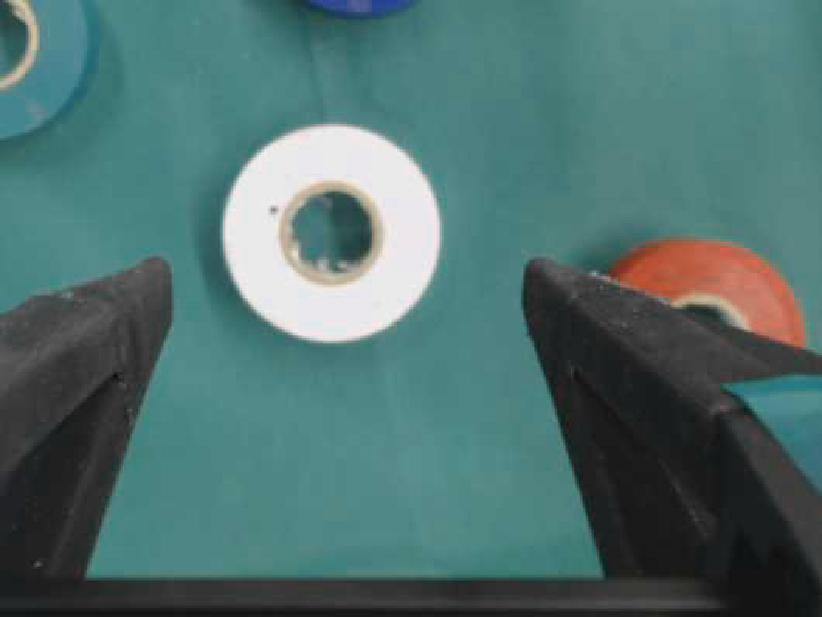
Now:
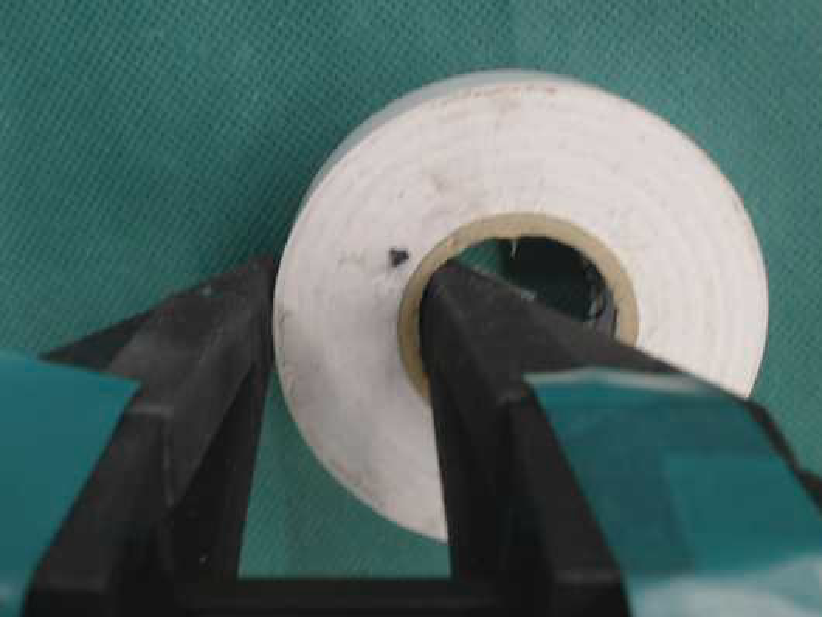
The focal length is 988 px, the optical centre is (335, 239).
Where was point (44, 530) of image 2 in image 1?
on the gripper
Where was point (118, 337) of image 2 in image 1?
on the gripper
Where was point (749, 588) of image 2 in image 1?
on the gripper
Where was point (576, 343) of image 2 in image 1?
on the gripper
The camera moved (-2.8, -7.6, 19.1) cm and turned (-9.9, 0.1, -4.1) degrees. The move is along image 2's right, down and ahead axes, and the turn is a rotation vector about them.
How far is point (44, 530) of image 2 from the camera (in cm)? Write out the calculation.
Same point in image 1: it moves with the camera, so can't triangulate
Depth ~ 6.7 cm
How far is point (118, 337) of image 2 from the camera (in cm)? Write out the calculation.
Same point in image 1: it moves with the camera, so can't triangulate
Depth ~ 10.1 cm
